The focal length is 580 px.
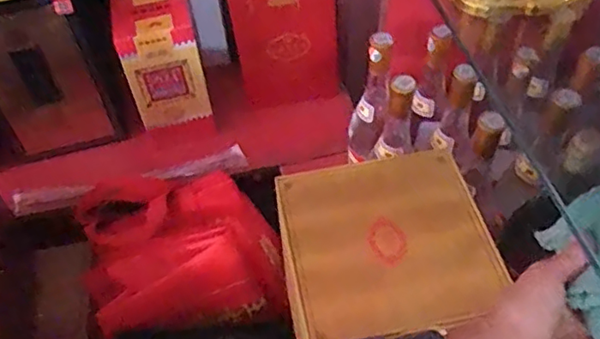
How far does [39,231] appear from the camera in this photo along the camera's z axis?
0.908 metres

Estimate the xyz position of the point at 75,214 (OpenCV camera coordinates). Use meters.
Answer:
(-0.355, 0.072, 0.921)

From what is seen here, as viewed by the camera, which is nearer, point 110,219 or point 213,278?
point 213,278

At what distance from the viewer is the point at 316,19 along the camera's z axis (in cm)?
92.5

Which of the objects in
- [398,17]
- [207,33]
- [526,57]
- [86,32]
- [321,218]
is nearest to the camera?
[321,218]

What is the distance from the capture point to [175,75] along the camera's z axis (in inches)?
34.45

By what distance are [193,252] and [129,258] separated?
115mm

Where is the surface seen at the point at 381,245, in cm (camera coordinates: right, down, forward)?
(7.8, 7.3, 56.6)

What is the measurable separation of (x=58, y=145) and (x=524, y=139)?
0.724m

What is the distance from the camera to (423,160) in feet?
2.023

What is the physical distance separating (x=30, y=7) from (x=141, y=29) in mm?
146

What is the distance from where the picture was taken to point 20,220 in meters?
0.886

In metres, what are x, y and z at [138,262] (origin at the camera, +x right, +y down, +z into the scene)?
(-0.233, 0.133, 0.841)

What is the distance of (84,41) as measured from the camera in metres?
0.853

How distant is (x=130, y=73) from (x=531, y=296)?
64.6 cm

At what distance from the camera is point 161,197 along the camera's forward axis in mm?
908

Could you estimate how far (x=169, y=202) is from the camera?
2.905 ft

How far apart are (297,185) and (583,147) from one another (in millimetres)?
274

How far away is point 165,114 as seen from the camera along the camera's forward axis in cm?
92.4

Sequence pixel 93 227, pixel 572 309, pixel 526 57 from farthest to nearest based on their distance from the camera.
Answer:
pixel 93 227 > pixel 526 57 > pixel 572 309

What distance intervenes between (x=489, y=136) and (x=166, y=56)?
1.544 feet

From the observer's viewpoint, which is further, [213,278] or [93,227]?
[93,227]
